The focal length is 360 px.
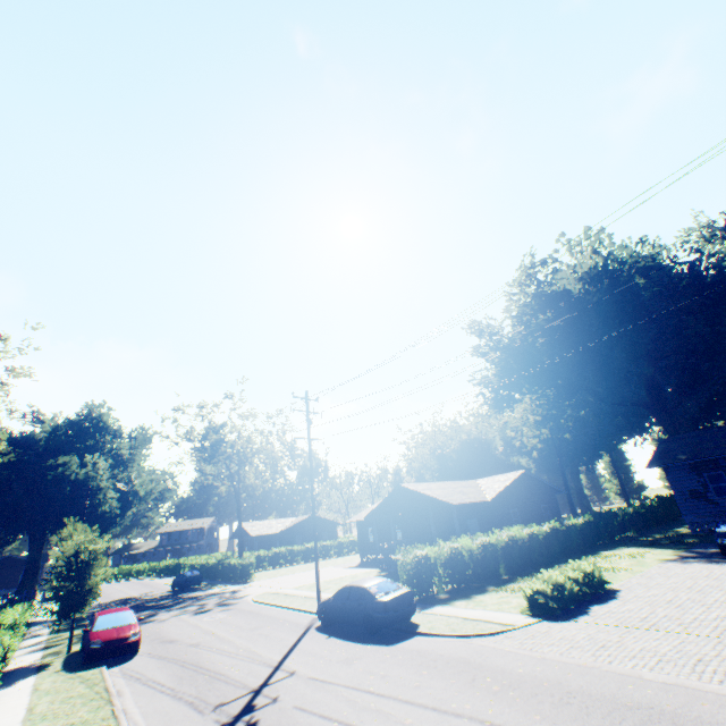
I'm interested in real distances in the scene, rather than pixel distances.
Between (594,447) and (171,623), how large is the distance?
235ft

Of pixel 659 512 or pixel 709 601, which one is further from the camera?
pixel 659 512

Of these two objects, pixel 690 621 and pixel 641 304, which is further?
pixel 641 304

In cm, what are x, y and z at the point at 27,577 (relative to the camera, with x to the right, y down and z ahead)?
(-4562, 2926, 4941)

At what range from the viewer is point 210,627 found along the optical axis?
60.3 ft

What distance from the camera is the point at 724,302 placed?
1138 inches

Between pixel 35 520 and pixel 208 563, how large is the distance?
76.1 ft

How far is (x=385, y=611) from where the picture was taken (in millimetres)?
13594

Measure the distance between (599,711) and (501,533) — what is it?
61.6 feet

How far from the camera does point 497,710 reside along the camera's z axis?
7422 millimetres

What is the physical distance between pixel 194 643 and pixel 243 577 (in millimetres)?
23813

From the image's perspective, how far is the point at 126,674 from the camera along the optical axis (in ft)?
42.3

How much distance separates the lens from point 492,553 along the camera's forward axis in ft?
73.4

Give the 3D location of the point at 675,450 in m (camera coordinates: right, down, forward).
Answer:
(22.75, 6.40, 26.42)

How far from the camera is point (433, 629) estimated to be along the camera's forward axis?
13.1 metres

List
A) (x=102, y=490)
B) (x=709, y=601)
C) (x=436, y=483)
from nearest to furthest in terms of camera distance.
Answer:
(x=709, y=601) < (x=436, y=483) < (x=102, y=490)

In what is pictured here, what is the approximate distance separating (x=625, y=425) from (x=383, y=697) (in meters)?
56.1

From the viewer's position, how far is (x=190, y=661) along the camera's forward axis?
13.3m

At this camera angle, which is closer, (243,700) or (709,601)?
(243,700)

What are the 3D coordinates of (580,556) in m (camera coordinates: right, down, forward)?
(15.33, 13.64, 25.61)

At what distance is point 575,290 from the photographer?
42.2 metres

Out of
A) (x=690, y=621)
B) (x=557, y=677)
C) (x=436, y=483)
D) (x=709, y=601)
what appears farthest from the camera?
(x=436, y=483)

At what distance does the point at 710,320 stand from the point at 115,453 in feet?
270
